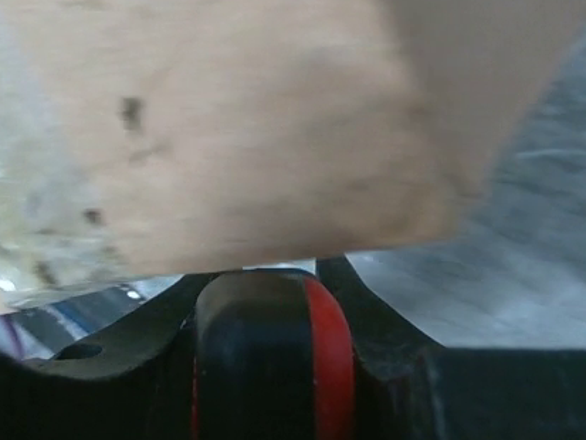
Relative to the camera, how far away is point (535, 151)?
149mm

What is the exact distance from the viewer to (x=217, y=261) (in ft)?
0.297

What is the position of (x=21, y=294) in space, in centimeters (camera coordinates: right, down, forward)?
(-5.9, 1.6, 12.2)

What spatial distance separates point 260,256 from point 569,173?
0.100 m

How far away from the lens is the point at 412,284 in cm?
19.5

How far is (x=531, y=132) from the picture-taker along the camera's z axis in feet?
0.483

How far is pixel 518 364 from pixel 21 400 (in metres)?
0.030

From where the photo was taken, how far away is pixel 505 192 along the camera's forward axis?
160 mm

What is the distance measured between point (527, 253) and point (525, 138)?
0.036 m

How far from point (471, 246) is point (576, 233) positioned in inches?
1.22

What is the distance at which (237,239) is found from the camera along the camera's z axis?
0.289ft

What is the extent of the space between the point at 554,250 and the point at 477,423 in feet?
0.473

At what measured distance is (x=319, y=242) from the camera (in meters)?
0.084

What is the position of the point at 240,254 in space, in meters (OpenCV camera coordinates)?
(-0.008, 0.005, 0.089)

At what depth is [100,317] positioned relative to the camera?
0.327 meters

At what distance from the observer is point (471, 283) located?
18.1cm

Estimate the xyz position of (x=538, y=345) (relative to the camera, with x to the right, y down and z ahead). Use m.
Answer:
(0.078, 0.040, 0.179)
